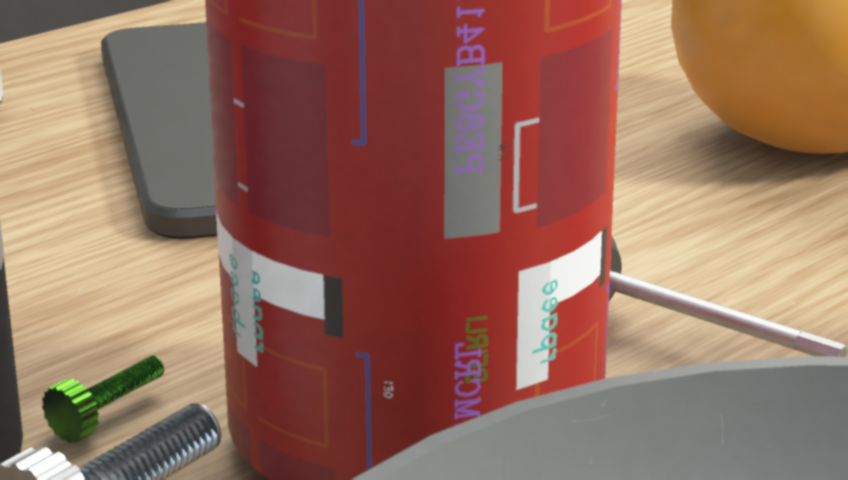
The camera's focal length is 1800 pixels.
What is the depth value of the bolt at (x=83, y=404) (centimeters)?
About 35.4 centimetres.
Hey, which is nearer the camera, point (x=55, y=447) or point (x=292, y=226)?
Point (x=292, y=226).
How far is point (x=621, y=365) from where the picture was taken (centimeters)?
About 38.7 centimetres.
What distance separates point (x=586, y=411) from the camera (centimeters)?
About 28.1 centimetres.
